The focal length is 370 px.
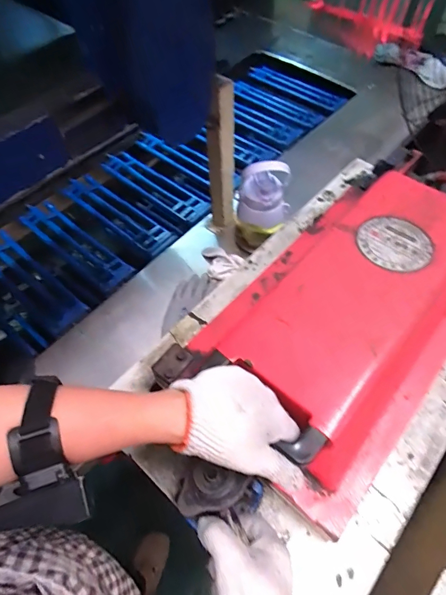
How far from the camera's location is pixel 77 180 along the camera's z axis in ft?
3.47

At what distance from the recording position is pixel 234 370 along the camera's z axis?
38.9 cm

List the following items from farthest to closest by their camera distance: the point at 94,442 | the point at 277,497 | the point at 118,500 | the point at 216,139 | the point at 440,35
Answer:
1. the point at 440,35
2. the point at 118,500
3. the point at 216,139
4. the point at 277,497
5. the point at 94,442

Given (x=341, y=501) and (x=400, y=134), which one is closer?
(x=341, y=501)

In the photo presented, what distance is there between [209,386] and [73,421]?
12.4 cm

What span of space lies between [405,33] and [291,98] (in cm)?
63.6

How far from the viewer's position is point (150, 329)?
0.76 metres

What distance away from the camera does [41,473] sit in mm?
290

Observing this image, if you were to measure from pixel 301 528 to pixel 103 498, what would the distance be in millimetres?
792

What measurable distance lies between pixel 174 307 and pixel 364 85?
105.3 centimetres

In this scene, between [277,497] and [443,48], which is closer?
[277,497]

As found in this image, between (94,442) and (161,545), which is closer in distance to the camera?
(94,442)

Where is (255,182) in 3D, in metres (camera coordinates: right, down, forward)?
(0.065, -0.231, 0.741)

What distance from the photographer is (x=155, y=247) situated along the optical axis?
91.9 centimetres

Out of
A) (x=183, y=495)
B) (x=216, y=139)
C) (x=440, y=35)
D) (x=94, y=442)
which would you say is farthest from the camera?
(x=440, y=35)

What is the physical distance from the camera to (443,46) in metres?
1.36

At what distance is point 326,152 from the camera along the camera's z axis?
1.03 m

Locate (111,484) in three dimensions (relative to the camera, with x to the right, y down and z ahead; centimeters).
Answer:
(-31.5, 53.0, 103.9)

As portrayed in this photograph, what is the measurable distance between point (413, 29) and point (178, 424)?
1795mm

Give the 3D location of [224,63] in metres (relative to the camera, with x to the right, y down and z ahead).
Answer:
(0.007, -0.832, 1.307)

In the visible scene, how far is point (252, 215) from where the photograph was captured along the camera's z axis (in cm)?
76.5

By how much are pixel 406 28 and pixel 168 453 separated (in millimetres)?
1786

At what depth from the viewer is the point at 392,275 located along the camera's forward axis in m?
0.47
